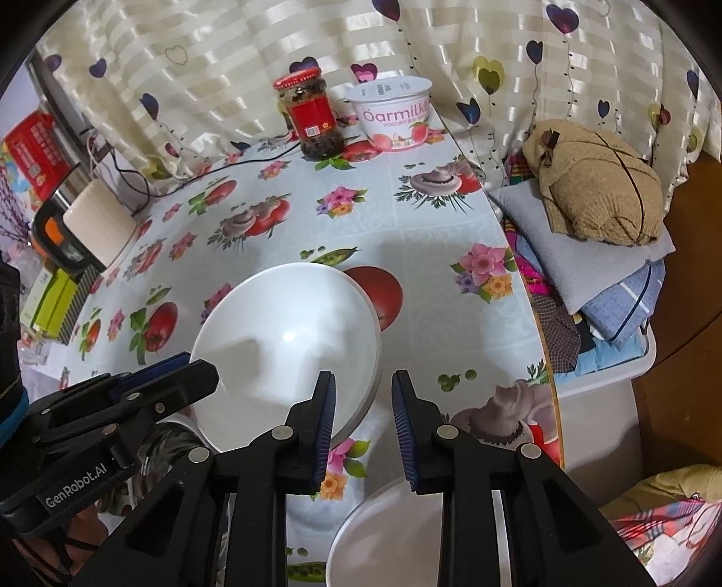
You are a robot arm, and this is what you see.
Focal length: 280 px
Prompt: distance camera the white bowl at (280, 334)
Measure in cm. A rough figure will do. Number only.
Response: 17

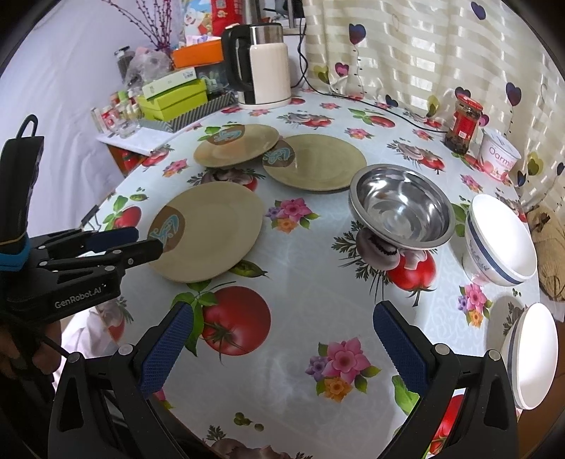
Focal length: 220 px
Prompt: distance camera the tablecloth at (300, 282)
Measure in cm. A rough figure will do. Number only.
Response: 20

